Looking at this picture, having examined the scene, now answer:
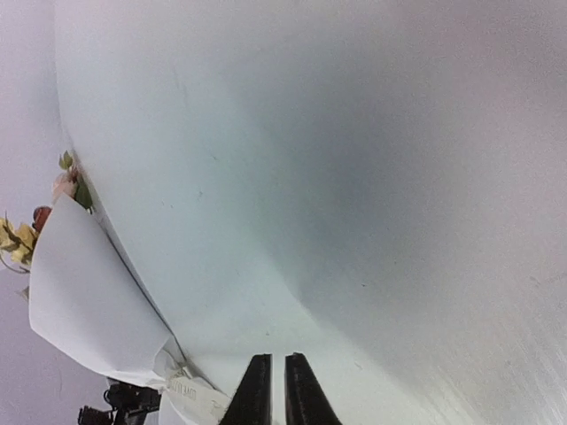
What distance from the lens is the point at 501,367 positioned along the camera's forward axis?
2.42 inches

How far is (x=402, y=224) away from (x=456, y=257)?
1.6 cm

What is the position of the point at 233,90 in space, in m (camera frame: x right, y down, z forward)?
(-0.014, -0.040, 0.095)

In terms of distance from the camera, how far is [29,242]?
30.6 centimetres

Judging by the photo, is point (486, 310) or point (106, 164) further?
point (106, 164)

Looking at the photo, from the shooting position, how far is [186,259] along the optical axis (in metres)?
0.187

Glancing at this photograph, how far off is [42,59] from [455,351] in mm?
607

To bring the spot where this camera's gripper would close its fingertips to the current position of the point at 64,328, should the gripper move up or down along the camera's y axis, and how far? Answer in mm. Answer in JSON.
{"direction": "down", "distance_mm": 78}

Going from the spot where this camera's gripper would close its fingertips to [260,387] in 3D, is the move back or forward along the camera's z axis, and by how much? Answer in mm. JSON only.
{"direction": "back", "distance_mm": 24}

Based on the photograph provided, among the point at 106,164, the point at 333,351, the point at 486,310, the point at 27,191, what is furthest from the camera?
the point at 27,191

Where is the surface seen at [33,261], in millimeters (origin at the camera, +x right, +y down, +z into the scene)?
(-274, 55, 265)

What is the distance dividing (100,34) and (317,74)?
18.9 cm

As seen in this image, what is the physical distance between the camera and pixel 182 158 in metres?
0.136

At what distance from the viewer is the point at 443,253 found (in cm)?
6.6

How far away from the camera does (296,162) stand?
8.8 centimetres

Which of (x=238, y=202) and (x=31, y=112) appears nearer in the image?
(x=238, y=202)

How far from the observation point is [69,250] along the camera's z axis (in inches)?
11.89

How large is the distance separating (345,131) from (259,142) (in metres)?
0.033

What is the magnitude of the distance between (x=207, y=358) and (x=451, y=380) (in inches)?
9.49

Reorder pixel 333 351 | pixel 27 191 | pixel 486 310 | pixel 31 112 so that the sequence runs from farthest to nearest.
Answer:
pixel 27 191 > pixel 31 112 > pixel 333 351 > pixel 486 310

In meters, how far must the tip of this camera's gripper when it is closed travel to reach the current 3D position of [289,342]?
0.043

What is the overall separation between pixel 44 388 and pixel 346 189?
94.0 centimetres

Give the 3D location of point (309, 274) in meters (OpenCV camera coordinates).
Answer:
(0.011, 0.021, 0.104)

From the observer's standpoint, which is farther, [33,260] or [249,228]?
[33,260]

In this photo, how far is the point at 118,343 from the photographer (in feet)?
0.954

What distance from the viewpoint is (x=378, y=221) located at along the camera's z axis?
0.076m

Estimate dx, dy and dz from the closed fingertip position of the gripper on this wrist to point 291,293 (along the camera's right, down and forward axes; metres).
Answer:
(0.004, -0.020, 0.023)
